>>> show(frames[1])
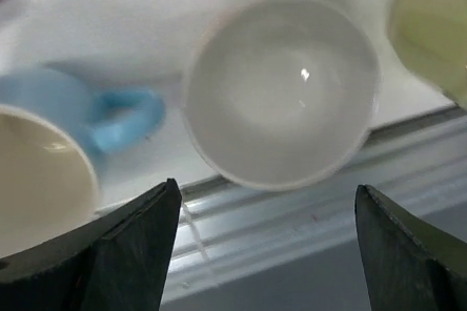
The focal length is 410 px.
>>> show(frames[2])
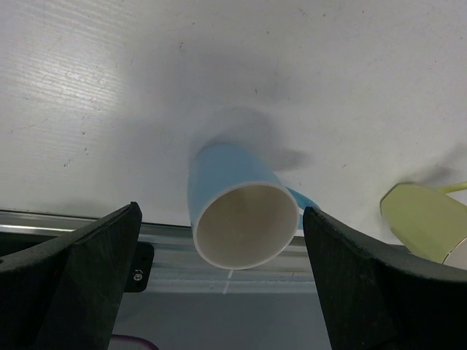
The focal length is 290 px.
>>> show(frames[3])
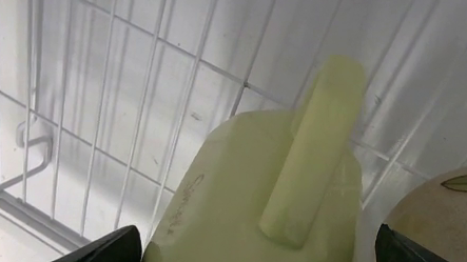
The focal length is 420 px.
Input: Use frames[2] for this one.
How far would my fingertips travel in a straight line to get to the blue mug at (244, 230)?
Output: 109 millimeters
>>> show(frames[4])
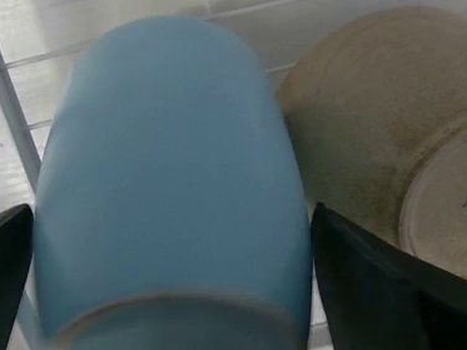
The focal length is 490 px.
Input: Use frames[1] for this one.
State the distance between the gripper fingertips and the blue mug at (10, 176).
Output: 161 millimeters
